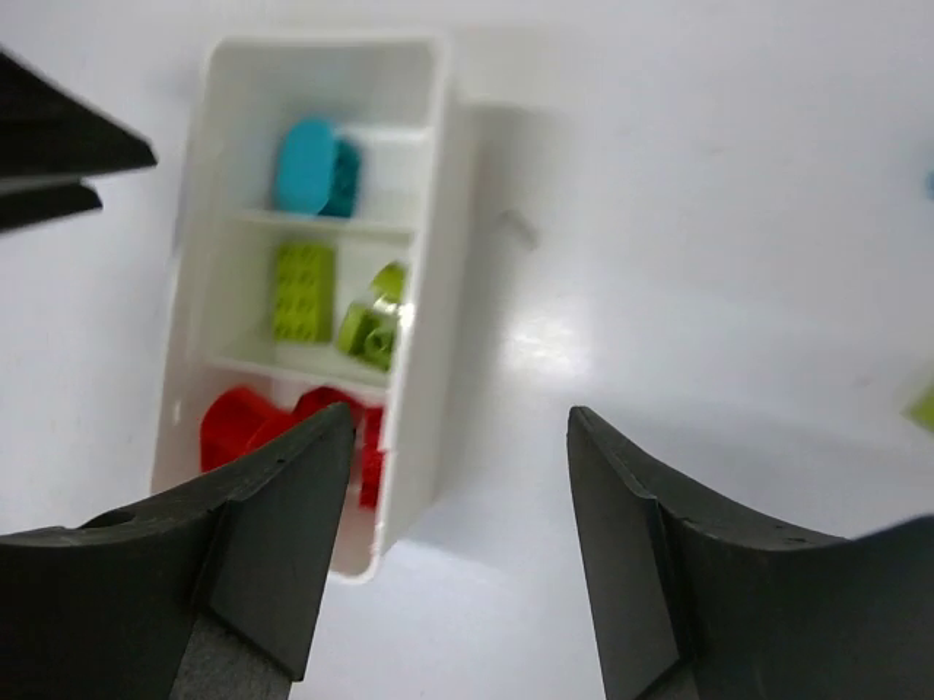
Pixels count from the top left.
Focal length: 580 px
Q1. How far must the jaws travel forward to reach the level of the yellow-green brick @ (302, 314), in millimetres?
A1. 165 mm.

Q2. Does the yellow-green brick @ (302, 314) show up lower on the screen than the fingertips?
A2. No.

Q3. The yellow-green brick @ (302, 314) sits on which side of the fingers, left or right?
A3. Left.

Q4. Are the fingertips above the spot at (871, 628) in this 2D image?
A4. Yes.

